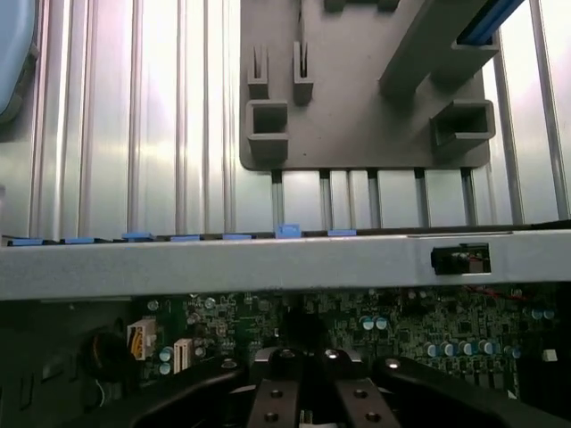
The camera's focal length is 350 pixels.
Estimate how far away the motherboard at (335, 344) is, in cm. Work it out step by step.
Actual span ≈ 28.6 cm
Edge pixels: (153, 348), (548, 340)
Apparent span = sqrt((548 - 153)^2 + (348 - 340)^2) = 395 px
Depth = focal length * actual span / apparent span = 350 * 28.6 / 395 = 25.3 cm
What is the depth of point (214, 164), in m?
0.290
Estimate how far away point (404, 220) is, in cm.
28.7
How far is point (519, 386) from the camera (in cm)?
25.1
